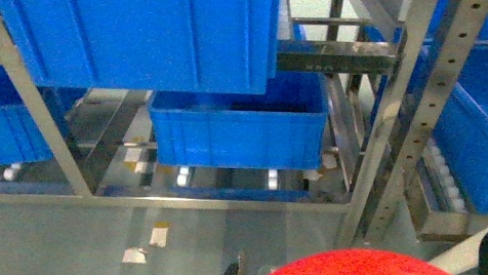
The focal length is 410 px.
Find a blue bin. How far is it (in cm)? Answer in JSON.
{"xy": [160, 10], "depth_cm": 46.5}
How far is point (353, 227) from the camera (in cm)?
105.9
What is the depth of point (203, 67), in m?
0.514
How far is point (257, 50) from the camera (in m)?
0.498
